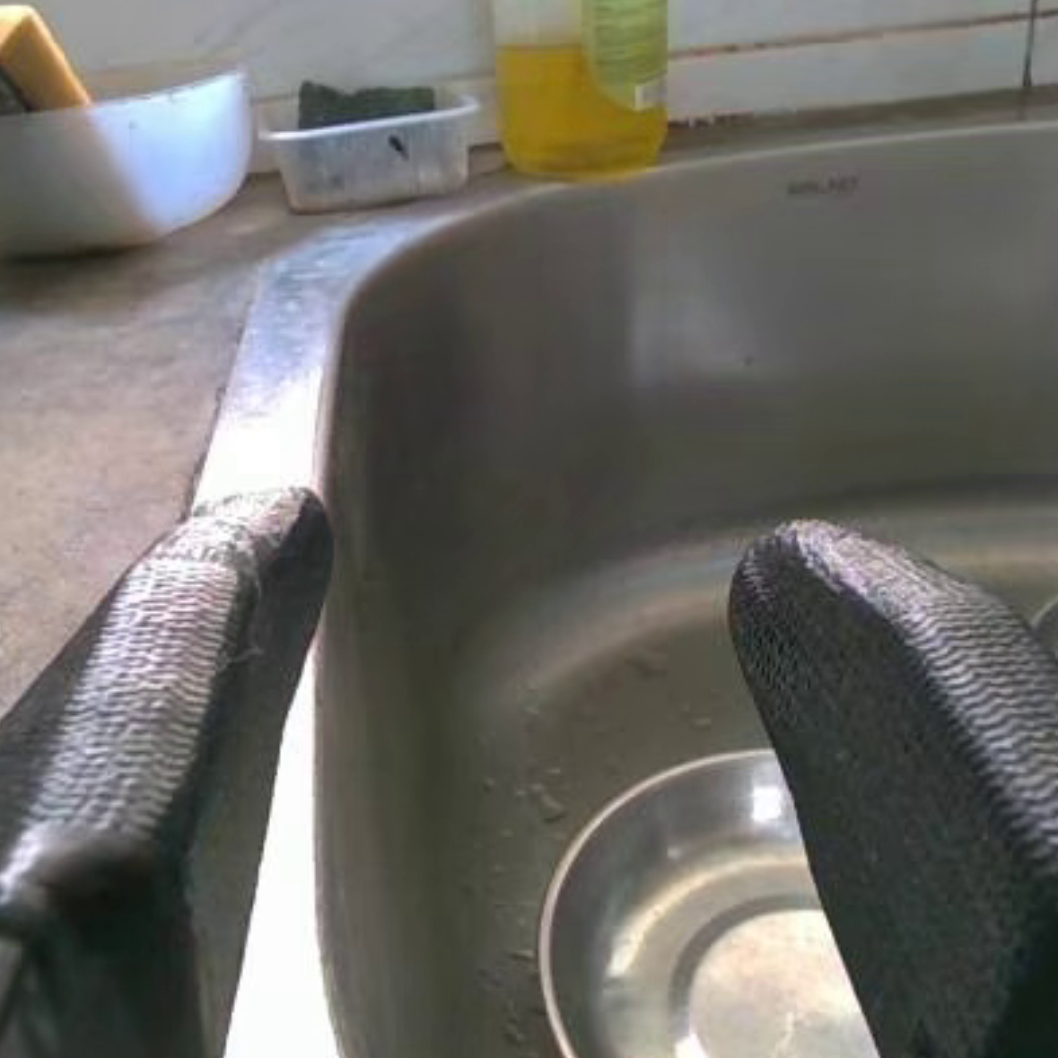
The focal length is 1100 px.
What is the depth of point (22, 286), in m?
0.386
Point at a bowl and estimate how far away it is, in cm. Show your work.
Location: (103, 176)
Endpoints: (68, 108), (89, 252)
Size in the image = √((89 - 68)² + (252 - 108)²) = 146 px
True size ≈ 5.3 cm
Depth = focal length × true size / size in the image = 1100 × 5.3 / 146 = 39.9 cm
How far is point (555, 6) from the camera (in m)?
0.425
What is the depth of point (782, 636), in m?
0.097
